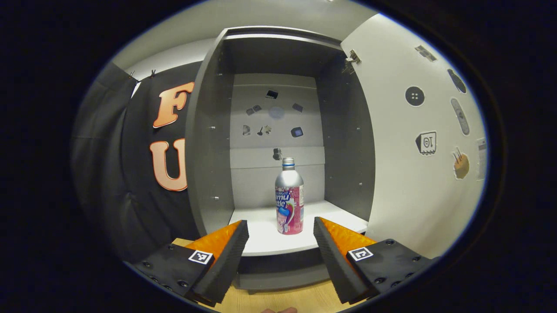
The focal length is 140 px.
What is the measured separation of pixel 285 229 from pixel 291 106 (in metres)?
0.48

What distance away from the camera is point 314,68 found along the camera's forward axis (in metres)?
0.44

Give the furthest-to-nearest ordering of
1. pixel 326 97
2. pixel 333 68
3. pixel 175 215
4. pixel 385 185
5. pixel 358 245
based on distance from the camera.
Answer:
pixel 175 215, pixel 326 97, pixel 333 68, pixel 385 185, pixel 358 245

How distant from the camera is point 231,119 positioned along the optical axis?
48.1 centimetres

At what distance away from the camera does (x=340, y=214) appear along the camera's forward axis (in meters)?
0.36

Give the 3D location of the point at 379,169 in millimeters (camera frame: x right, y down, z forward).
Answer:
(216, 27, 240)

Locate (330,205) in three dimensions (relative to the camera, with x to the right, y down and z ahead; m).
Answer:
(0.190, 0.191, 0.450)

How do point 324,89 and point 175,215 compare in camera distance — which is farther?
point 175,215

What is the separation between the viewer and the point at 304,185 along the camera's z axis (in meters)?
0.51

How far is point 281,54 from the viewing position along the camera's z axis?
34.7cm

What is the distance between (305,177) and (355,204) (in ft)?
0.75

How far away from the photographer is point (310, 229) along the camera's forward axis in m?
0.30

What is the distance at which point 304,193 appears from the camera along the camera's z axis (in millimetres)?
510

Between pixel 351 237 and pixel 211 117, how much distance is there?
0.32 meters

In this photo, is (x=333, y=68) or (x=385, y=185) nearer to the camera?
(x=385, y=185)

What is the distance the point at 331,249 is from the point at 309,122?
514mm

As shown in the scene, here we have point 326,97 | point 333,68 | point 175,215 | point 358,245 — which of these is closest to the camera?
point 358,245

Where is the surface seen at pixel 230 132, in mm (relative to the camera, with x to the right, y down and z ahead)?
(-175, -110, 481)

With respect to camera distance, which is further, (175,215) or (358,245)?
(175,215)

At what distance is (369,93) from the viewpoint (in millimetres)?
238

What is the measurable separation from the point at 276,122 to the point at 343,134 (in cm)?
25.1

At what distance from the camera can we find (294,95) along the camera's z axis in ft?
1.70

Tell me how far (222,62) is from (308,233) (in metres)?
0.54
